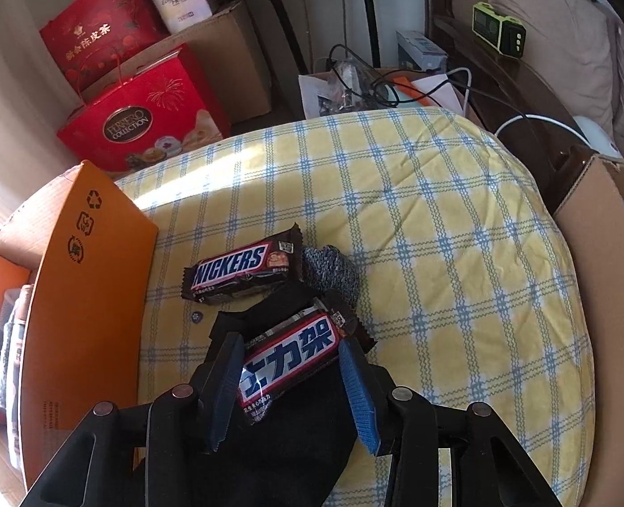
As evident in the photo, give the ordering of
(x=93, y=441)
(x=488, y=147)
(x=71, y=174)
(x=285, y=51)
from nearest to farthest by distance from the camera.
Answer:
(x=93, y=441) < (x=71, y=174) < (x=488, y=147) < (x=285, y=51)

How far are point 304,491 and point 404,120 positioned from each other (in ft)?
0.92

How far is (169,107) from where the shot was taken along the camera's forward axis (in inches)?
15.67

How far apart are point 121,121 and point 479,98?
2.299ft

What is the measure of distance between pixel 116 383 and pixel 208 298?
3.46 inches

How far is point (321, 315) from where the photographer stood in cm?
13.3

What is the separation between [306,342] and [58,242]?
0.485 feet

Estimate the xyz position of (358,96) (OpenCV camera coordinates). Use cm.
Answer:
(8.9, -28.6, 44.0)

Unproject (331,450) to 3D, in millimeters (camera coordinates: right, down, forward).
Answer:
(11, 91, 104)

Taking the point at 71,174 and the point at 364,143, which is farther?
the point at 364,143

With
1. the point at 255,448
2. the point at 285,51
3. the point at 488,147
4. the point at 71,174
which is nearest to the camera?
the point at 255,448

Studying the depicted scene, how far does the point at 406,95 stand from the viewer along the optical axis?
46.3cm

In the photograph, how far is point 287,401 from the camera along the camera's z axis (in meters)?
0.12

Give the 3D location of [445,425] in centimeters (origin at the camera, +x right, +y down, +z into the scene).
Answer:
(4.0, 4.9, 6.2)

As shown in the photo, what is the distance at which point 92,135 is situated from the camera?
382 millimetres

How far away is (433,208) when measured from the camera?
17.7 centimetres

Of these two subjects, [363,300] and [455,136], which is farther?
[455,136]

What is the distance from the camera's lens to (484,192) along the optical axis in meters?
0.17

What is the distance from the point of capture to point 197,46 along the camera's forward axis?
377 mm

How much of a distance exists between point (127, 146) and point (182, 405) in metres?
0.57

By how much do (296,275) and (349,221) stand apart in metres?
0.06

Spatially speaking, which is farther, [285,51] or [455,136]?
[285,51]

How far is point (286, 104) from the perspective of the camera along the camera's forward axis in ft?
1.88
